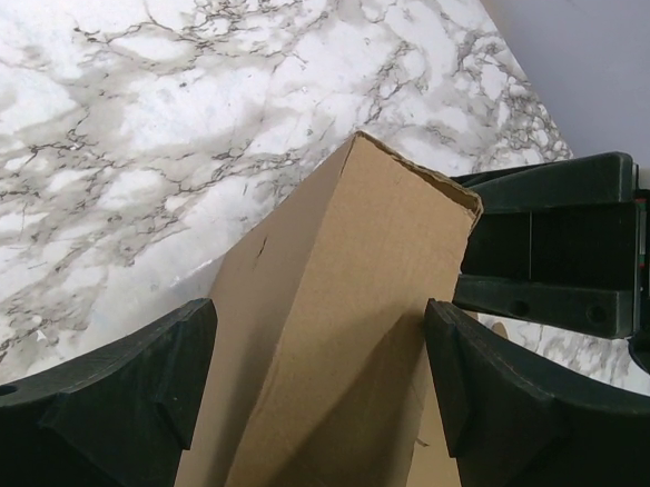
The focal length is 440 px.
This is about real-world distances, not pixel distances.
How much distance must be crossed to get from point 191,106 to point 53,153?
9.8cm

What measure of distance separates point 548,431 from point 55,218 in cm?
28.4

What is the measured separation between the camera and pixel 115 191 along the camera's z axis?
0.936 feet

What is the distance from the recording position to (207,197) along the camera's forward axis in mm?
314

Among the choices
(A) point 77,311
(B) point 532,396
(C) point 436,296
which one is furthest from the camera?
(A) point 77,311

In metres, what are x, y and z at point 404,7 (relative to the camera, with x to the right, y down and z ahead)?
(0.087, -0.257, 0.475)

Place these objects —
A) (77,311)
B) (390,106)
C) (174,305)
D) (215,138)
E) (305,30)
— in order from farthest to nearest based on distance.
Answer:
(390,106), (305,30), (215,138), (174,305), (77,311)

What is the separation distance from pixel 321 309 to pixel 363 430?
0.132ft

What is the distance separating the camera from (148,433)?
98mm

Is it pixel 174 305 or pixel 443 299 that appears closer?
pixel 443 299

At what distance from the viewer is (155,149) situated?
30.5cm

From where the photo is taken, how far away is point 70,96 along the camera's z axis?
0.943 ft

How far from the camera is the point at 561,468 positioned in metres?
0.060

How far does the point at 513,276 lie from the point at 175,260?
0.210m

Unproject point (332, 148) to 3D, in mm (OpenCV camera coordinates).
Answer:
(6, -82, 379)

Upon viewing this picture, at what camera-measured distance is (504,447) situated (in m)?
0.079

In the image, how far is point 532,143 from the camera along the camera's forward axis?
1.741ft

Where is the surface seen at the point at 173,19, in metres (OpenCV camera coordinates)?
(-0.115, -0.170, 0.337)

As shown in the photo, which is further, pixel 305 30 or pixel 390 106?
pixel 390 106

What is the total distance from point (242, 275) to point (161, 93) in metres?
0.174

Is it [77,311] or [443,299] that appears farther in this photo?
[77,311]

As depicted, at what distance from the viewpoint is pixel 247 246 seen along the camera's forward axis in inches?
9.46

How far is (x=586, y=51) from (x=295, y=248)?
549mm
